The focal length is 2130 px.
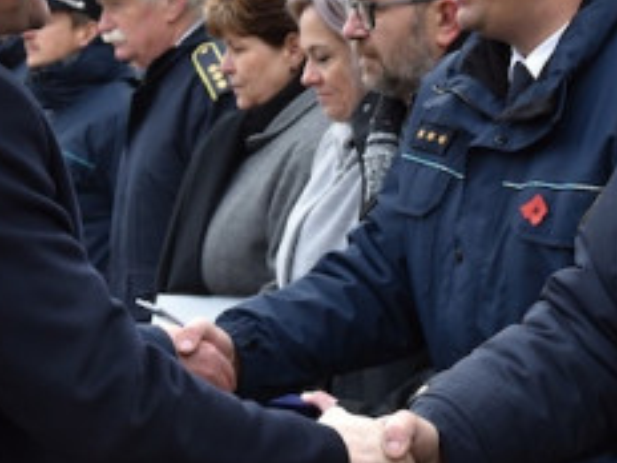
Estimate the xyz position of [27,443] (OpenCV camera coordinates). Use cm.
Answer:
(-39, 29, 295)

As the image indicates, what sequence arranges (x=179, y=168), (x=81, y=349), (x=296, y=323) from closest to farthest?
1. (x=81, y=349)
2. (x=296, y=323)
3. (x=179, y=168)

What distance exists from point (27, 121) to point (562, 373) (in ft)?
2.83

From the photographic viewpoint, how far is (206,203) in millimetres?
5171

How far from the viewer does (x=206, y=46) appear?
596cm

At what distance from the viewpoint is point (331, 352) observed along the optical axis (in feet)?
12.6

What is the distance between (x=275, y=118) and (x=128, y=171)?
858 mm

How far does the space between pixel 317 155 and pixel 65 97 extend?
2.07 metres

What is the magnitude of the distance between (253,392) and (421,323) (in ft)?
1.13

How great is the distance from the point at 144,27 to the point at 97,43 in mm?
580

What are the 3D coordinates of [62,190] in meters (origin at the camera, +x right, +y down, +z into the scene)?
(-0.34, -0.06, 2.97)

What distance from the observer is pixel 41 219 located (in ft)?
9.29

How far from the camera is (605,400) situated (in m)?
3.11

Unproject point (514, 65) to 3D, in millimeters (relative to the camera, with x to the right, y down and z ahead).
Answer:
(361, -291, 3742)

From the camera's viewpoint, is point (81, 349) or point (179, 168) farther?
point (179, 168)

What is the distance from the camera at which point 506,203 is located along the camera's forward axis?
3537 mm

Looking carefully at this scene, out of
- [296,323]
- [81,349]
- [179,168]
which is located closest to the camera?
[81,349]

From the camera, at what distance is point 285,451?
3005 millimetres

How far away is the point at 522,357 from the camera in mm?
3155

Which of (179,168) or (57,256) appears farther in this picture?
(179,168)

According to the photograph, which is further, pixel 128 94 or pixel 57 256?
pixel 128 94

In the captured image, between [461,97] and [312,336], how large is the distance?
1.67 ft

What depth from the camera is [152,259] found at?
5854mm
